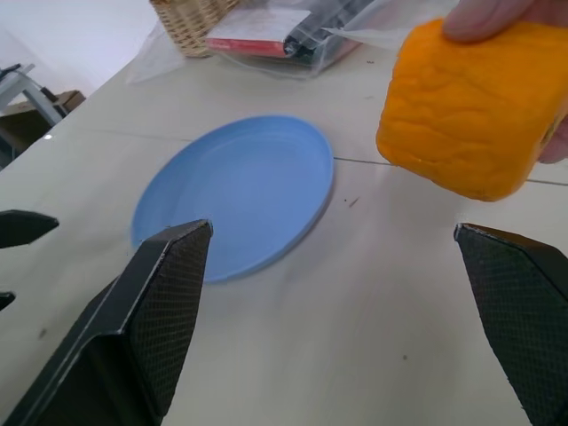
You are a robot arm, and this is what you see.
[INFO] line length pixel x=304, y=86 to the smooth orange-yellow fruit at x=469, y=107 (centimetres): 32
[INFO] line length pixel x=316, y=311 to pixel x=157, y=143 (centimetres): 34
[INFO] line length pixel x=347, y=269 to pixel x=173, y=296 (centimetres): 18
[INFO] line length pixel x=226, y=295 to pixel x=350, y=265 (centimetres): 9
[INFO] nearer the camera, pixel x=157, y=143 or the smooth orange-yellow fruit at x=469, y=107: smooth orange-yellow fruit at x=469, y=107
